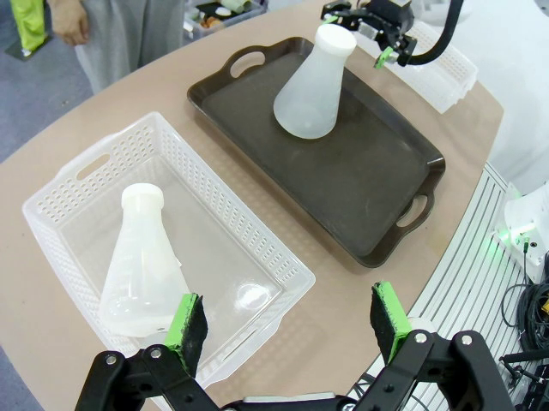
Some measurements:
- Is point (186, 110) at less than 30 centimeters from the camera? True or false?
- False.
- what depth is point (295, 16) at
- 63.0 centimeters.
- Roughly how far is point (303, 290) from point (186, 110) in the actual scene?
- 33.0 centimeters.
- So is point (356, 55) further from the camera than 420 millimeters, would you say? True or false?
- True.
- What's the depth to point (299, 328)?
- 37.2 centimeters.
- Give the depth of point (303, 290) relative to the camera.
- 31.4 centimeters.
